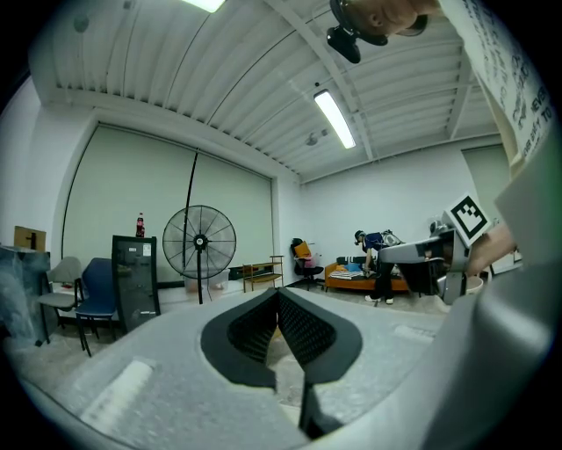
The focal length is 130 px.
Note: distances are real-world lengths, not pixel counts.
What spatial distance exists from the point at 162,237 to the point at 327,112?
2617 millimetres

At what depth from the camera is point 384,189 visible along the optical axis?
233.1 centimetres

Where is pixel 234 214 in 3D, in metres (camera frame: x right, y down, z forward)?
(-0.753, -0.156, 2.291)

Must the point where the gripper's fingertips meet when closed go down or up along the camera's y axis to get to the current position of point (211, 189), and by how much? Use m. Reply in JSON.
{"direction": "up", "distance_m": 0.620}

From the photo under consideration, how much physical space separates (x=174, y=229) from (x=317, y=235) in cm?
293.9

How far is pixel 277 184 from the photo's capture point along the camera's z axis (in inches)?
116.31

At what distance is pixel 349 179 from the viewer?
2.865 meters

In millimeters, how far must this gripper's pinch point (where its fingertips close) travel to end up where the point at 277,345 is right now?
1434

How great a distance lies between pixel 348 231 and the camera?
108.97 inches

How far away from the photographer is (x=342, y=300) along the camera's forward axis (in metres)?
1.904

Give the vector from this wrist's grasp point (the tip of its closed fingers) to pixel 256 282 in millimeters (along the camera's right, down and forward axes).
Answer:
(-310, 821, 1748)

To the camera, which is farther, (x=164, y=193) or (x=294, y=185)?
(x=294, y=185)

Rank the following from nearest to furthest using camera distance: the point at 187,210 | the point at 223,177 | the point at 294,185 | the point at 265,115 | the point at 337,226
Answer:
the point at 187,210 < the point at 265,115 < the point at 223,177 < the point at 337,226 < the point at 294,185

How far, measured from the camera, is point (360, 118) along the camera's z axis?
4.641 feet

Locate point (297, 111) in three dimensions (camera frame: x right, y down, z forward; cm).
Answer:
(29.6, -166.6, 160.6)

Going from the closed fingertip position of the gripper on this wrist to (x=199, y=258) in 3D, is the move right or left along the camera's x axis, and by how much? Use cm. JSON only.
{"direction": "left", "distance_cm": 84.2}

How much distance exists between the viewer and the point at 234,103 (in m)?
1.424

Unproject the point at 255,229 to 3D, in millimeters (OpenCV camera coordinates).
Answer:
(-419, 121, 2580)

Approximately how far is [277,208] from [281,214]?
0.476 ft

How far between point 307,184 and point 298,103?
7.475 feet

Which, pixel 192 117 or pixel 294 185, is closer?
pixel 192 117

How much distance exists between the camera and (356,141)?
6.938 feet

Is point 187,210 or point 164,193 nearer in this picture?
point 187,210

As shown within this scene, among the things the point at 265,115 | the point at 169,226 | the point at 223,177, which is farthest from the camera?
the point at 223,177

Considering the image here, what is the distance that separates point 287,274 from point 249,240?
1132 millimetres

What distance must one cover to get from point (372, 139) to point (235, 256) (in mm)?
3368

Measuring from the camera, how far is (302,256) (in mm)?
2723
